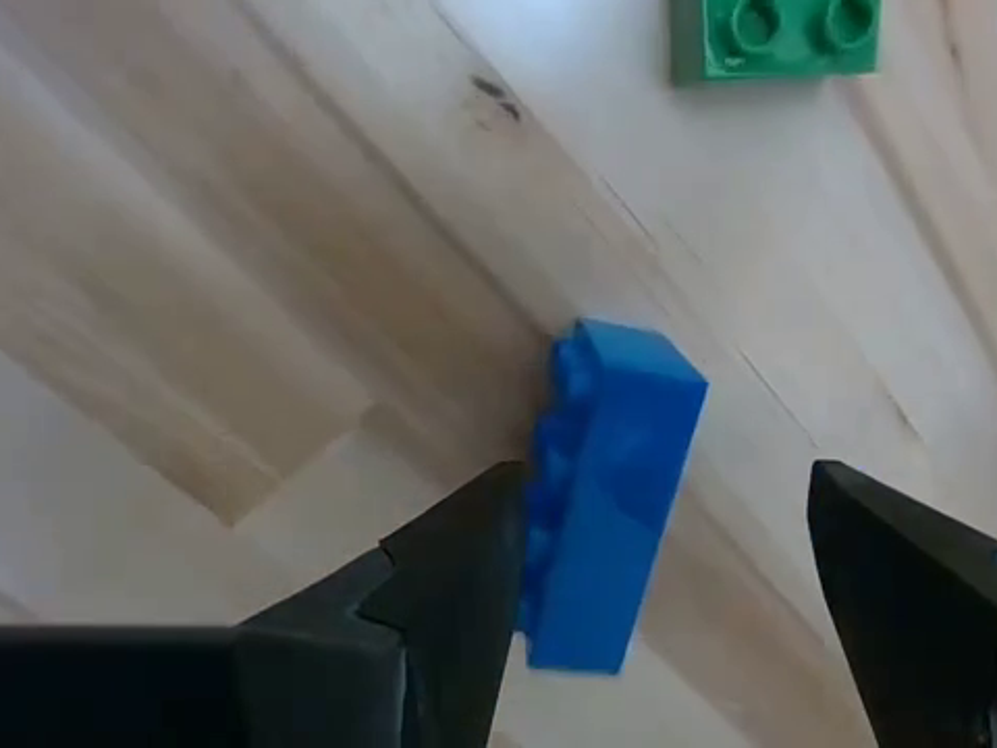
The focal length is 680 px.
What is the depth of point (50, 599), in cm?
14.5
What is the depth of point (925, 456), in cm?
17.1
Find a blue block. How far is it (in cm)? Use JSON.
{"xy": [609, 499], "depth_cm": 12.2}
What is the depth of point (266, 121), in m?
0.121
